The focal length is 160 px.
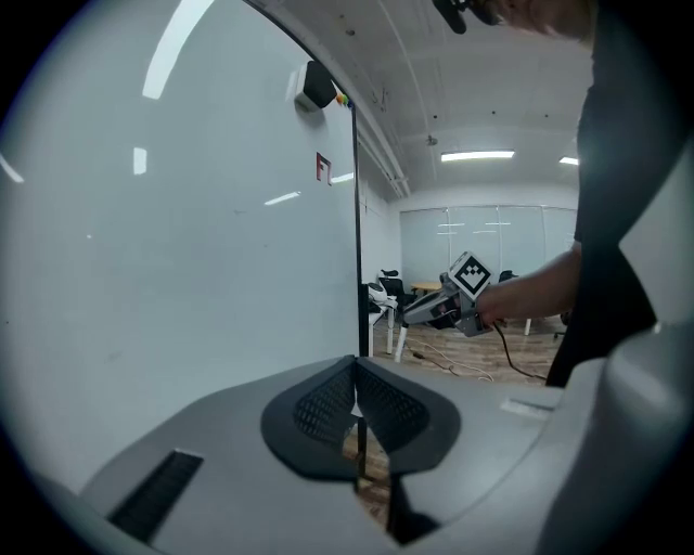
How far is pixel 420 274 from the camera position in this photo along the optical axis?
11.651 ft

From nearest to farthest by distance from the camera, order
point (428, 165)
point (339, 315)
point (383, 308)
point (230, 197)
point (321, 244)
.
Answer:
point (230, 197), point (321, 244), point (339, 315), point (383, 308), point (428, 165)

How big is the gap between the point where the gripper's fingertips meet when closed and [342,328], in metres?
0.258

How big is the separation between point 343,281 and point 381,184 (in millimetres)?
3711

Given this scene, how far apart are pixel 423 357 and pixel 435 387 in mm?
2259

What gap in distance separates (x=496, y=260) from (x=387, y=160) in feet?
9.743

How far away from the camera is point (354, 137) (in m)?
0.386

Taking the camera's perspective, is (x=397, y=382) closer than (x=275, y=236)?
Yes

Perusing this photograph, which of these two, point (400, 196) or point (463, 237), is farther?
point (400, 196)

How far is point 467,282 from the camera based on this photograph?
10.27 inches

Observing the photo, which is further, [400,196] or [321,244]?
[400,196]

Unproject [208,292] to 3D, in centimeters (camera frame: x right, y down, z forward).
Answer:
(-13.6, 1.5, 13.0)

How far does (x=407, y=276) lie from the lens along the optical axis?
3.674 metres

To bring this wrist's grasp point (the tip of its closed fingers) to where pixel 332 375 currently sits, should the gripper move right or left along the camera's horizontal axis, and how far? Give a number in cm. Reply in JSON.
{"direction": "left", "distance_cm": 1.7}

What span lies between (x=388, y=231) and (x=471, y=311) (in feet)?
12.072

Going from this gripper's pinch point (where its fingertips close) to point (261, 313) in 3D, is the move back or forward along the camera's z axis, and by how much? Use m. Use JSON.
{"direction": "forward", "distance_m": 0.074}

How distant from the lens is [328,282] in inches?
12.10

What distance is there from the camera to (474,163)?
2.592 m

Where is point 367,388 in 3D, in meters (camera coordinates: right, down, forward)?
(0.011, 0.068, 0.088)

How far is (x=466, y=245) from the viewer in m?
3.052

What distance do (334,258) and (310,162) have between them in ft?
0.609

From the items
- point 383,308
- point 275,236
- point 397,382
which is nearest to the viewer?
point 397,382

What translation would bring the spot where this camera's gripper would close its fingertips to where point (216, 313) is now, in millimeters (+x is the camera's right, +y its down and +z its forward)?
(-141, -17, 26)

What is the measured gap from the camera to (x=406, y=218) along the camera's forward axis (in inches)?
139.83

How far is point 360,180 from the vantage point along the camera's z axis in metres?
2.536

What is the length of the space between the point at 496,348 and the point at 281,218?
291.7 cm

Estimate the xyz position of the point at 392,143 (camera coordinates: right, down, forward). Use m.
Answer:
(0.730, -2.301, 2.310)
